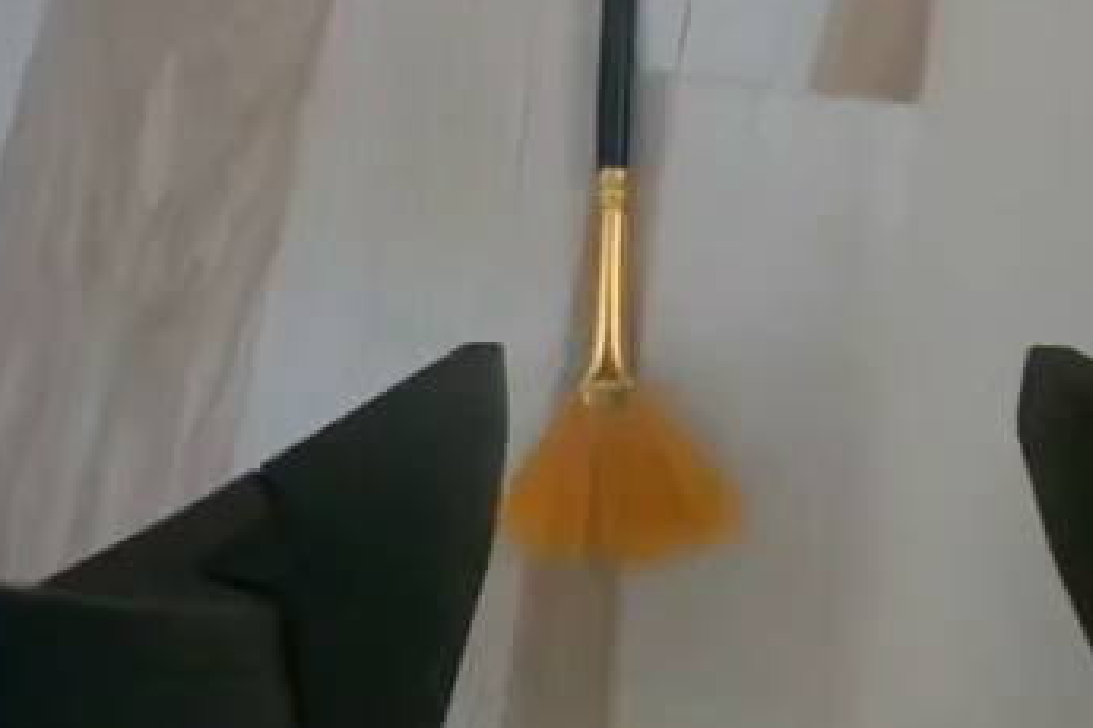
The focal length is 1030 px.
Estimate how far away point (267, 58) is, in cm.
15.4
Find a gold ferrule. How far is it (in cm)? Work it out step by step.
Position in the image: (609, 375)
Edge pixels: (606, 169), (606, 406)
Span in pixels = 406 - 169 = 237 px
True span ≈ 3.4 cm
Depth = focal length × true span / span in pixels = 1030 × 3.4 / 237 = 14.8 cm
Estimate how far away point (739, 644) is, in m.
0.135
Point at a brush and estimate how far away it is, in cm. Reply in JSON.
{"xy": [616, 492], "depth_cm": 14.0}
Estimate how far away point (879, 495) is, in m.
0.139
